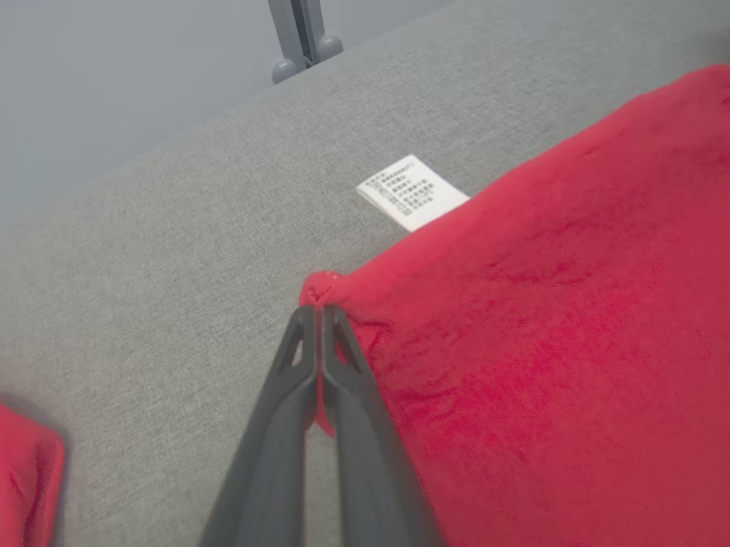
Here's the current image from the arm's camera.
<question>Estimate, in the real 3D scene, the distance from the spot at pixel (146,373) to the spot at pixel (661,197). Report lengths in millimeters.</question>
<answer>Around 244 millimeters</answer>
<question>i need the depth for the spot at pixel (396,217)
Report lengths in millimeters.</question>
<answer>Around 188 millimeters</answer>
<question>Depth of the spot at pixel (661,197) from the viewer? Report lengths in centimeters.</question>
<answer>Around 17.7 centimeters</answer>
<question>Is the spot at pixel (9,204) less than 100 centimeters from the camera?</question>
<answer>Yes</answer>
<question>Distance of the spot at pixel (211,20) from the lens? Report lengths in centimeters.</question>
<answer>Around 44.9 centimeters</answer>
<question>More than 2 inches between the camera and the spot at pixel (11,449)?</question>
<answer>Yes</answer>
